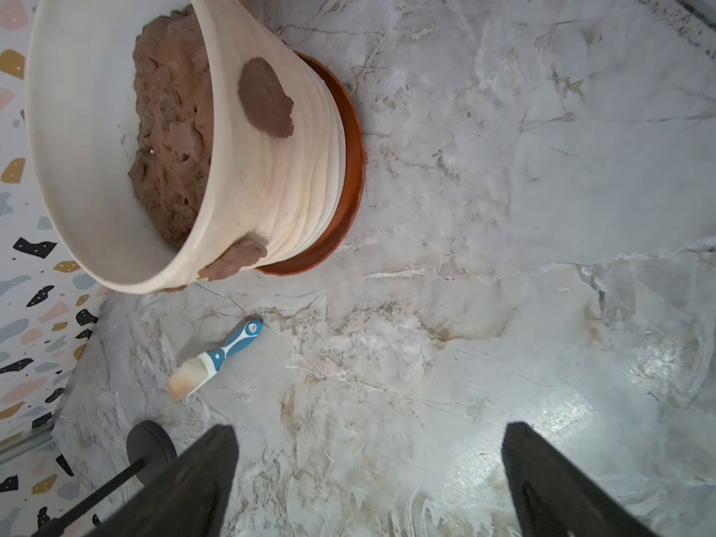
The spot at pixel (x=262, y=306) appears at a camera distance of 39.0cm.
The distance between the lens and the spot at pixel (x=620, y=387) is 23.9cm.
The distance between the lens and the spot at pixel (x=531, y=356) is 26.4cm.
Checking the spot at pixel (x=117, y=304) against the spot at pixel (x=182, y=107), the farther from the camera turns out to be the spot at pixel (x=117, y=304).
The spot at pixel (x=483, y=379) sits 28.5cm from the camera.
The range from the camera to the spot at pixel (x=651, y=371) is 22.9cm.
